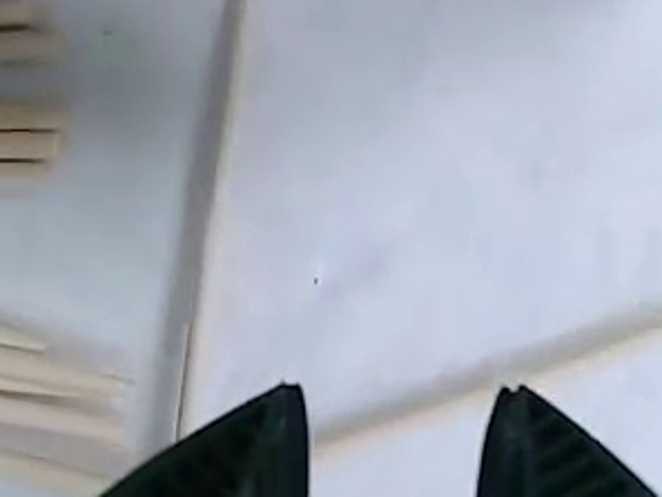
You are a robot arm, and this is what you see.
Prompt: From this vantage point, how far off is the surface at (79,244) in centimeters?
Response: Looks like 20.8 cm.

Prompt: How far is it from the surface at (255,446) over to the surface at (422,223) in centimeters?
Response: The distance is about 10.1 cm.

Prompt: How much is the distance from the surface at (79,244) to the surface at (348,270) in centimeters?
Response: Roughly 5.6 cm.

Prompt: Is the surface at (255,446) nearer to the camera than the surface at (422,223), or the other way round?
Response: That's the surface at (255,446).

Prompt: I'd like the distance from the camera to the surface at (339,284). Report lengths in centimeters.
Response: The depth is 21.1 cm.

